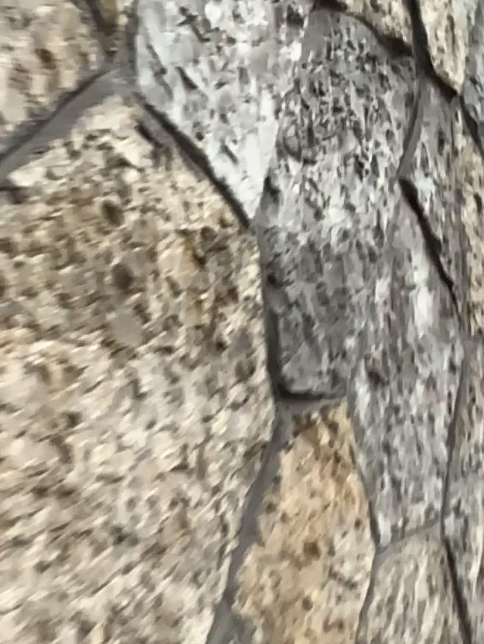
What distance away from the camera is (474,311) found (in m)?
1.91

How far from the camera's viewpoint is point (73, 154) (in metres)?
1.03

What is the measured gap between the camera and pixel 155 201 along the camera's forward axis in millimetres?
1134

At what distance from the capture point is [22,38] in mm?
975

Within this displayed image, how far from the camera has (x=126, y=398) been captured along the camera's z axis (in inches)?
42.7

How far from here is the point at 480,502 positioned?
1.91 metres

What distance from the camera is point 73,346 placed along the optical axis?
102cm

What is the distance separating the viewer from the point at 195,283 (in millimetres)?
1197

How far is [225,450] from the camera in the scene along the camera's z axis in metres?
1.23
